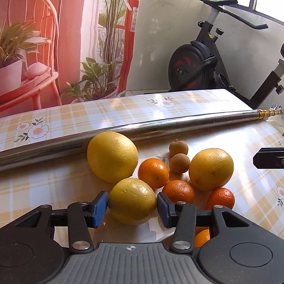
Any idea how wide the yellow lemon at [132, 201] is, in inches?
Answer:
Approx. 1.6 in
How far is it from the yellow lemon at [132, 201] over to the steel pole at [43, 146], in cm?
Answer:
Approx. 13.7 cm
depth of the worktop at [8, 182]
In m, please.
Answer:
Approx. 0.180 m
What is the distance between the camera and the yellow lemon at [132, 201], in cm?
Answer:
Approx. 13.4 cm
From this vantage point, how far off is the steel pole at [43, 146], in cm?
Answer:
Approx. 19.6 cm
